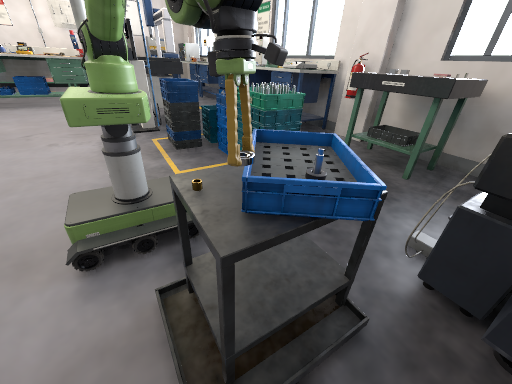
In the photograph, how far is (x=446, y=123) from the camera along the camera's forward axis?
2.378 metres

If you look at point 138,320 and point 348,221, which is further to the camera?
point 348,221

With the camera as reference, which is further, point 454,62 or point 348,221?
point 454,62

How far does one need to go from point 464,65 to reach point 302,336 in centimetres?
286.3

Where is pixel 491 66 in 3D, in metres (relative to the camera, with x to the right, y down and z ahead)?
(2.108, -1.123, 2.015)

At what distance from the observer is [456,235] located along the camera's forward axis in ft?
2.938

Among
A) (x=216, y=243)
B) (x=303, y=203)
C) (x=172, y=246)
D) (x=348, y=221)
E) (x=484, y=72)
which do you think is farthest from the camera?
(x=484, y=72)

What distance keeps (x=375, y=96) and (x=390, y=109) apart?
0.824ft

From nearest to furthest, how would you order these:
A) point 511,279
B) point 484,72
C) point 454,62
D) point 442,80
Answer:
point 511,279
point 442,80
point 484,72
point 454,62

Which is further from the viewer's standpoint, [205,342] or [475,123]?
[475,123]

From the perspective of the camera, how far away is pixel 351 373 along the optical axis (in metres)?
0.755

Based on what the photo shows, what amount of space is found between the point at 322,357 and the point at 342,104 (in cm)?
324.1

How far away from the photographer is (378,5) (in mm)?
2554

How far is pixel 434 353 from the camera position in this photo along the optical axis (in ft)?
2.693

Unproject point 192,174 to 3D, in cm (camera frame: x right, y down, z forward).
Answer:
(-20.0, -5.5, 71.1)

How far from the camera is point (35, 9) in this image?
19.653 feet

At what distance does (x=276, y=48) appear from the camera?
1.029 feet

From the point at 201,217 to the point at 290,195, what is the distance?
0.689 ft

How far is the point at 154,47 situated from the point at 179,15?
906.2 centimetres

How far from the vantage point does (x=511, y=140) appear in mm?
667

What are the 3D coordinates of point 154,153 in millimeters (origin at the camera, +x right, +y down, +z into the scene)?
(-1092, -414, 2421)

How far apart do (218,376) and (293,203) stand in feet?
2.003

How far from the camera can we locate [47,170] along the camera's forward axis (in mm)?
1957
